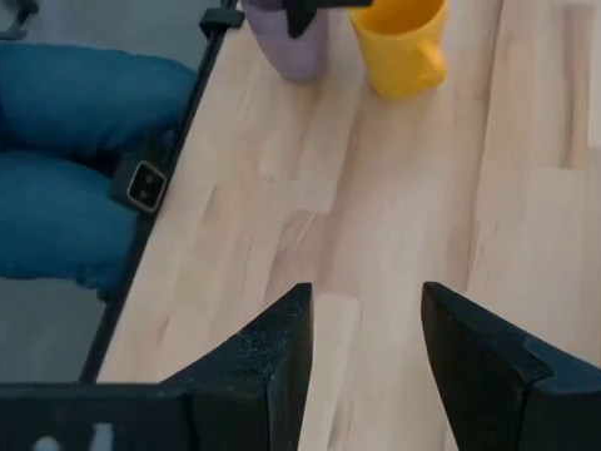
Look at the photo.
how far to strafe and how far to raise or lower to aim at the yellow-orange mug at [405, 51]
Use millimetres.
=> 56 millimeters to the right, 76 millimeters up
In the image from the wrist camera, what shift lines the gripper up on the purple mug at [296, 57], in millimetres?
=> 50 millimeters to the left, 75 millimeters up
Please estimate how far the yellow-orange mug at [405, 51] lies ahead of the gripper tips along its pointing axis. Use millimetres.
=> 305 millimeters
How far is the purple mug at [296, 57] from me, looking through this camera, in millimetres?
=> 438 millimeters
